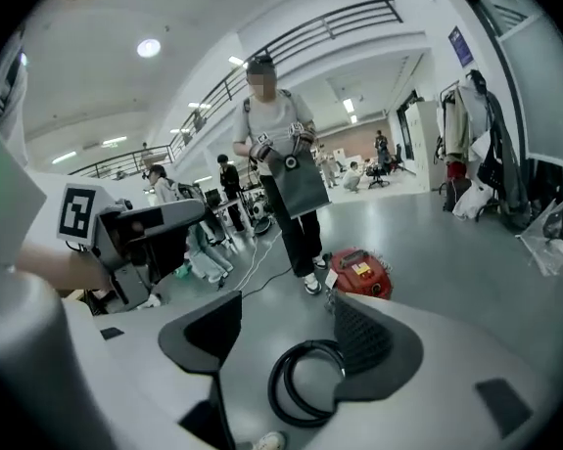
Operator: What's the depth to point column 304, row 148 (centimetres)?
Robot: Approximately 82.5 cm.
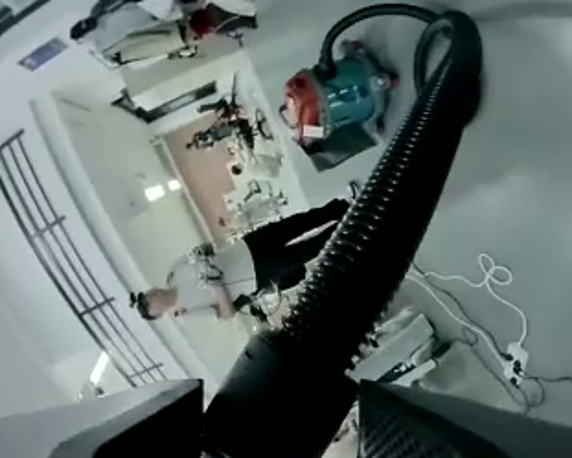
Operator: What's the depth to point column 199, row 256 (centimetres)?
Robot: Approximately 170.6 cm.
